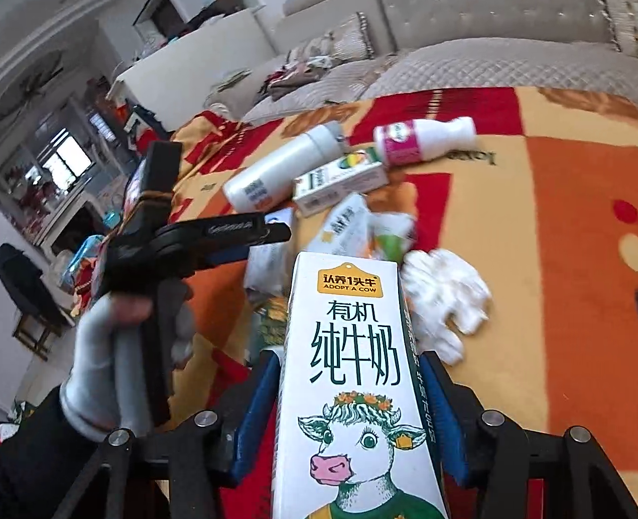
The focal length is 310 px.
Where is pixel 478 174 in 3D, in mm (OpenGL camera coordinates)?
(156, 87, -272)

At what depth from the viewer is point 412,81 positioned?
93.0cm

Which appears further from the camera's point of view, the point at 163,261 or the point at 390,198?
the point at 390,198

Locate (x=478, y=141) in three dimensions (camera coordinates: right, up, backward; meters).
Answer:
(0.181, 0.141, -0.308)

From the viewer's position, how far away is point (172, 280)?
0.214 m

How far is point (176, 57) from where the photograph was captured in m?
1.442

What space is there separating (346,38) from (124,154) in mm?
3119

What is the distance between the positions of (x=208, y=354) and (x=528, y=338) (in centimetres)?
26.7

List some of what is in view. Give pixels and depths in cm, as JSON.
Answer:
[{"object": "white milk carton", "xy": [355, 401], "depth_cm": 8.4}]

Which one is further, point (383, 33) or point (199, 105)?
point (199, 105)

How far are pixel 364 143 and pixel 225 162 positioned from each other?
1.258 ft

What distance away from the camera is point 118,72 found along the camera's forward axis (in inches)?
92.22

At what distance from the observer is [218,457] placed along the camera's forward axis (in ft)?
0.206

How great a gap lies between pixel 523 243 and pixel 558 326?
2.95 inches

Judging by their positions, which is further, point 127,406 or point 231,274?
point 231,274

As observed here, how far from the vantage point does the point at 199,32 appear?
59.14 inches

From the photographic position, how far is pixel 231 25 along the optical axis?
1654 mm

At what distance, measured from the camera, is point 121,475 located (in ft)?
0.158
